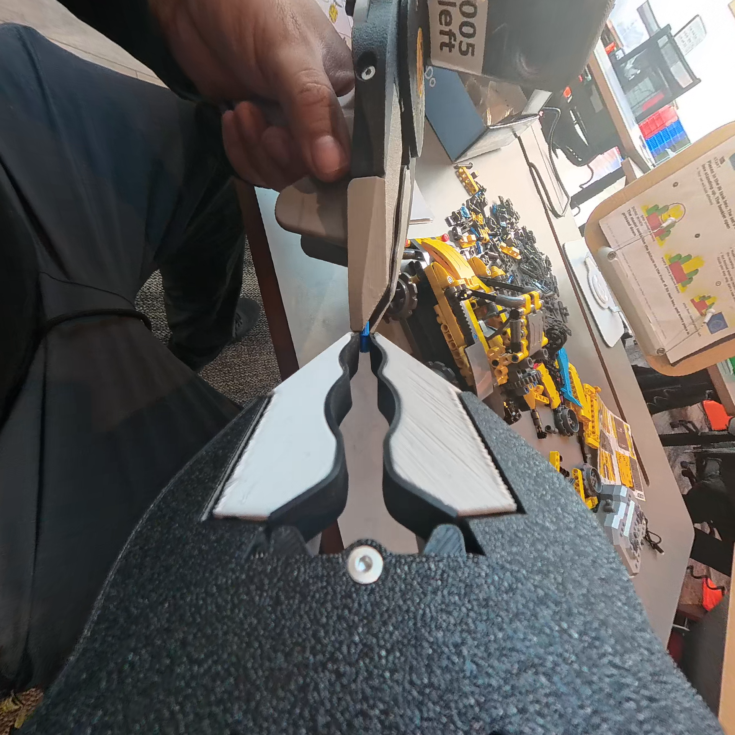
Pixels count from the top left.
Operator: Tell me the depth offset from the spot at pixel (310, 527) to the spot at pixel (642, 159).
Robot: 1436 mm
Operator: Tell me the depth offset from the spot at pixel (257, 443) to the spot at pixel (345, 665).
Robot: -38 mm
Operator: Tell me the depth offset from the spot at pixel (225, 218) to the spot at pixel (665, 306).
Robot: 83 mm
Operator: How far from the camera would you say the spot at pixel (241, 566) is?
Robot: 51 mm
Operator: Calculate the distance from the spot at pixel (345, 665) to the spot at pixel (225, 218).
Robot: 497 mm
